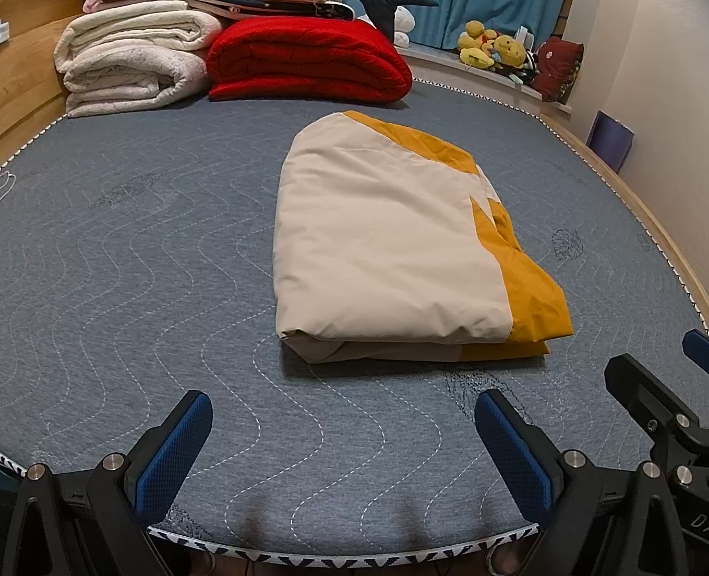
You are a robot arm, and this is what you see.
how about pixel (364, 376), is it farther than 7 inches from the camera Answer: Yes.
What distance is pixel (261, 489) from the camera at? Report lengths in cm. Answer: 21.1 centimeters.
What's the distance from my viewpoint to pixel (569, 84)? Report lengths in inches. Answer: 41.4 inches.
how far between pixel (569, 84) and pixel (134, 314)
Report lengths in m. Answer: 1.808 meters.
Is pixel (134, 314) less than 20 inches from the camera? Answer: Yes.
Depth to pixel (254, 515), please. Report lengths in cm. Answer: 19.7 centimeters.
